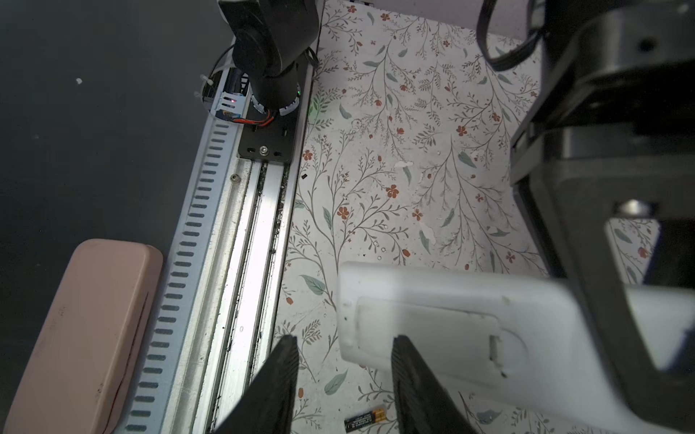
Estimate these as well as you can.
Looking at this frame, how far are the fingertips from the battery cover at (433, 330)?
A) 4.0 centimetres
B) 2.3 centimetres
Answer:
A) 4.0 centimetres
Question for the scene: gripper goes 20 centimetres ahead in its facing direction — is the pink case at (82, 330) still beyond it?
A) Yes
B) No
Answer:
B) No
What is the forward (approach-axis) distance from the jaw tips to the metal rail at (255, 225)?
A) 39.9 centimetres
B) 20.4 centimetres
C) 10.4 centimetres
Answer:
B) 20.4 centimetres
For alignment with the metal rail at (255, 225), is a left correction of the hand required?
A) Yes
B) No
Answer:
A) Yes
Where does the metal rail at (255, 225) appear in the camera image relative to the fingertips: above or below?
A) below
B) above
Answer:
B) above
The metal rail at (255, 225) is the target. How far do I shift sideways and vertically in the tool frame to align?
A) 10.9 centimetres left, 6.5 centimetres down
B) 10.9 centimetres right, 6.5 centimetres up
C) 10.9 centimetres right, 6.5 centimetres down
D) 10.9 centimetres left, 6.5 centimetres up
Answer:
A) 10.9 centimetres left, 6.5 centimetres down
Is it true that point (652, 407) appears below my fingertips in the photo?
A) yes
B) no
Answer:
A) yes
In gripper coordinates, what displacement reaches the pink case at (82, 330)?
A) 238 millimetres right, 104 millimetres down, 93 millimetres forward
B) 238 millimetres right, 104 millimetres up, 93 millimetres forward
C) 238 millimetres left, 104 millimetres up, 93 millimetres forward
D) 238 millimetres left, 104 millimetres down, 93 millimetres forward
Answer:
D) 238 millimetres left, 104 millimetres down, 93 millimetres forward
